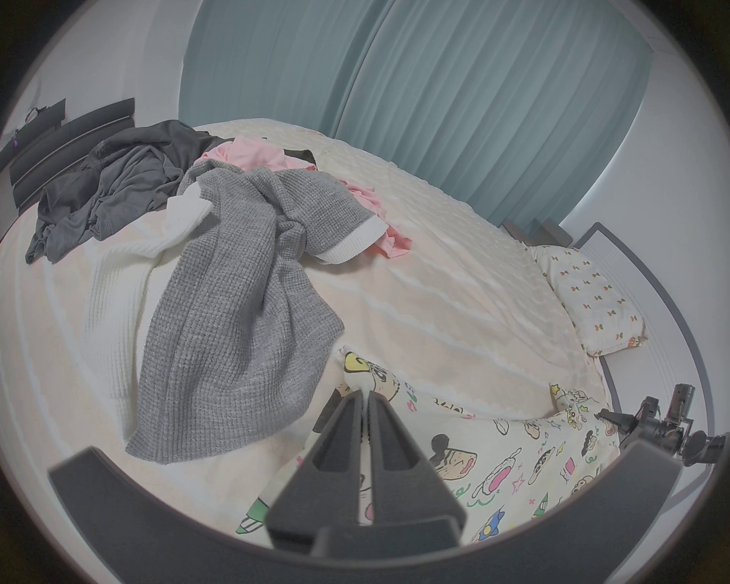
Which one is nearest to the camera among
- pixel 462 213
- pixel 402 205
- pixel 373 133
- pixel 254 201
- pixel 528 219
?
pixel 254 201

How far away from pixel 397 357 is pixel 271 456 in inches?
5.62

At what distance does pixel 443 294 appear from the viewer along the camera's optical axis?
297 millimetres

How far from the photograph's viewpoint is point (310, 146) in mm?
590

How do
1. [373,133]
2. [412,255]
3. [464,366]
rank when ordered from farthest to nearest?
[373,133]
[412,255]
[464,366]

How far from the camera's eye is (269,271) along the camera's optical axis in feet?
0.513

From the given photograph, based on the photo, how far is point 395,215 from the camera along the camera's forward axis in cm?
41.0

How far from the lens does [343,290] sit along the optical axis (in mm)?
226

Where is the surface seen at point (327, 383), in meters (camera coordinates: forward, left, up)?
(0.154, 0.030, -0.076)

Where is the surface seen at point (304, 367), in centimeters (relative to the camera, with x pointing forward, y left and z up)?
(14.2, 4.5, -5.7)

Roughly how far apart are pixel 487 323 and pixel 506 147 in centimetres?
125.7

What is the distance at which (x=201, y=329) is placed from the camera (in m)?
0.095

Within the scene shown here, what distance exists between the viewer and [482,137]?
85.7 cm

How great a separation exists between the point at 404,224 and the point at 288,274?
0.293 m

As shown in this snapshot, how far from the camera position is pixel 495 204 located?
1.110m

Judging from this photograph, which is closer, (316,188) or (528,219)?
(316,188)

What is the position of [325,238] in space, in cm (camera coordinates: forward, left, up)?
(19.6, 3.9, 5.4)

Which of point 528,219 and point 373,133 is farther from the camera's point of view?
point 528,219

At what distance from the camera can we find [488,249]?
1.873 ft

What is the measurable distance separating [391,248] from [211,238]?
23.7 centimetres

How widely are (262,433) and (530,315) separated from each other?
0.562m

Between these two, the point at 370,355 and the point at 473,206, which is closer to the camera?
the point at 370,355

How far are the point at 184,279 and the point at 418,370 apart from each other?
213 millimetres
